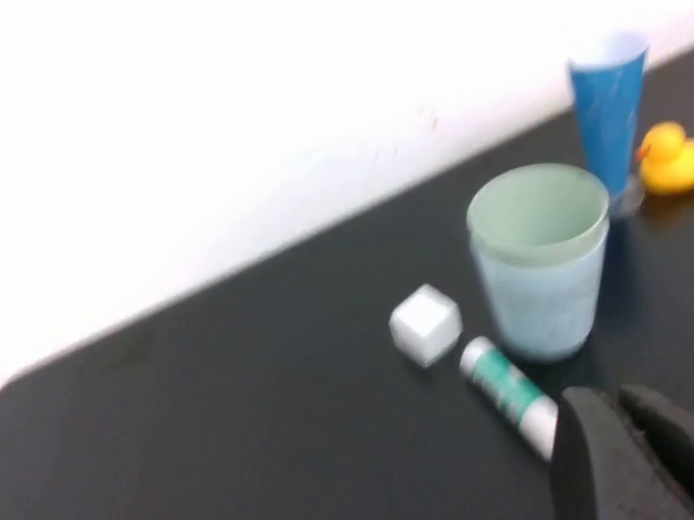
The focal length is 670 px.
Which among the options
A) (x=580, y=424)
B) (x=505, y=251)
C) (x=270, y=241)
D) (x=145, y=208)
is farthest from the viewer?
(x=270, y=241)

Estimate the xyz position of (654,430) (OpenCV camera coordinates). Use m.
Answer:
(0.045, 0.025, 0.099)

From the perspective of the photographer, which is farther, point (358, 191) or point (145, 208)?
point (358, 191)

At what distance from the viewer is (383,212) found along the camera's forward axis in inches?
24.88

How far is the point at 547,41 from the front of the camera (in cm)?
65.2

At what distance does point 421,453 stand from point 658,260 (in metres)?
0.228

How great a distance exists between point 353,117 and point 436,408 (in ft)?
0.939

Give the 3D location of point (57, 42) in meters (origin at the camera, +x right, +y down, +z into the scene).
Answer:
(-0.205, -0.154, 0.483)

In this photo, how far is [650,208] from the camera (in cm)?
53.8

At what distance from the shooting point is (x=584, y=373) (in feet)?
1.416

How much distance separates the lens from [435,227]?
593mm

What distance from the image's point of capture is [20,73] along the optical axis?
48.3 cm

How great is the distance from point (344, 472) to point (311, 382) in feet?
0.280

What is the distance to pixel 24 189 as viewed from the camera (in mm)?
525

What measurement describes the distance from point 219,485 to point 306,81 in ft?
1.082

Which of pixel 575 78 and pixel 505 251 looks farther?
pixel 575 78

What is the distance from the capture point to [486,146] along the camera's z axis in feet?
2.255

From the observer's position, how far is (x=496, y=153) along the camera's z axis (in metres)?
0.665

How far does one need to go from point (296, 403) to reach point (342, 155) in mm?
248

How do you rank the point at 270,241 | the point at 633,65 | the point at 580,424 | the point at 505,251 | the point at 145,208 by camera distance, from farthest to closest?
the point at 270,241, the point at 145,208, the point at 633,65, the point at 505,251, the point at 580,424

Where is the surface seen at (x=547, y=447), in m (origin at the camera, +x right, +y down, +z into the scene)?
(0.114, 0.107, 0.385)

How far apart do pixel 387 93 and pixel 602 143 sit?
196 millimetres

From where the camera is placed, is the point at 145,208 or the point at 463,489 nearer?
the point at 463,489
